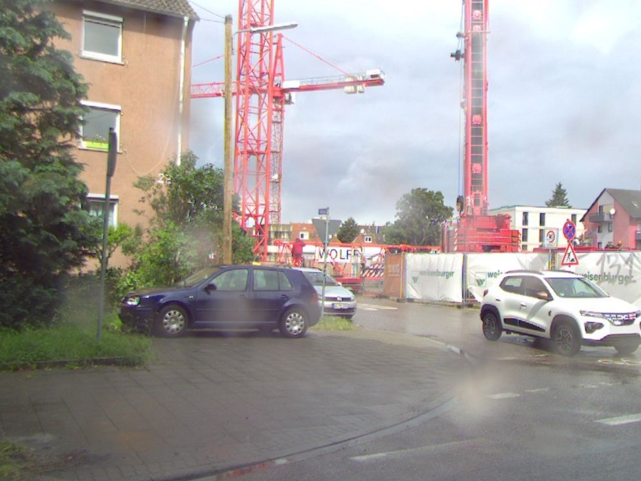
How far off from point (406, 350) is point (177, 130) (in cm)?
1350

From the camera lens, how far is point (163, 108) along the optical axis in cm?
2196

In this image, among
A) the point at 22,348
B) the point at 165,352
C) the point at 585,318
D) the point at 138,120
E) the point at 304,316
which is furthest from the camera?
the point at 138,120

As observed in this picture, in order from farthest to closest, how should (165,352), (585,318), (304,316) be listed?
(304,316)
(585,318)
(165,352)

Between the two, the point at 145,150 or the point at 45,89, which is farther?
the point at 145,150

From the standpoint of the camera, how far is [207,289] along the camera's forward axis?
12.5m

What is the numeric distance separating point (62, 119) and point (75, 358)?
16.3ft

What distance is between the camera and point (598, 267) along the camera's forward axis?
785 inches

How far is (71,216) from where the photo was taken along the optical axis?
1066cm

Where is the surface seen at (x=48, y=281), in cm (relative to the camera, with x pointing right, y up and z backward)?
(-496, -73, -1198)

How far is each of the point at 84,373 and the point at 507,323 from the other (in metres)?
8.77

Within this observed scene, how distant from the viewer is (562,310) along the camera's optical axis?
12.0 metres

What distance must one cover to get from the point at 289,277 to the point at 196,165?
766 cm

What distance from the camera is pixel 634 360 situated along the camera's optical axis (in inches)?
434

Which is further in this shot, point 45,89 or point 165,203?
point 165,203

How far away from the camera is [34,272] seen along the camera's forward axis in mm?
11731

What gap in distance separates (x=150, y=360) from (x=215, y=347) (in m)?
1.52

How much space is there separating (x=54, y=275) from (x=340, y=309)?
8.54 meters

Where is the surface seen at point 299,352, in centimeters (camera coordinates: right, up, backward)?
(-32, -169, -1013)

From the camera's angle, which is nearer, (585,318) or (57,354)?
(57,354)

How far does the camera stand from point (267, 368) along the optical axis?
28.3ft

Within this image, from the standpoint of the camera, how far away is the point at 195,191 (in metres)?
19.7

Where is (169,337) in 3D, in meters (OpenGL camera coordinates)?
(-2.61, -1.62, -11.33)
